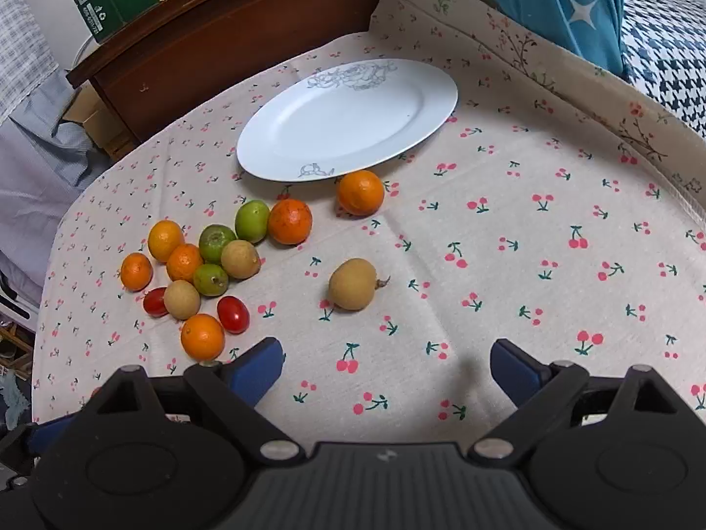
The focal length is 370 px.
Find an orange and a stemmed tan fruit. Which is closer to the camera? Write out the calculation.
Orange: pixel (360, 192), depth ≈ 23.4 cm
Stemmed tan fruit: pixel (352, 290), depth ≈ 19.6 cm
Compare the depths: 19.6 < 23.4
Answer: stemmed tan fruit
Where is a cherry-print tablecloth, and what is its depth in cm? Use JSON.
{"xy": [561, 261], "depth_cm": 19.5}
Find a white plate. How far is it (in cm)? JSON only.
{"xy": [347, 120], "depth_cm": 30.8}
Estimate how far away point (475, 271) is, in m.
0.21
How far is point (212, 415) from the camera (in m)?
0.07
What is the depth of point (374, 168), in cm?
27.5
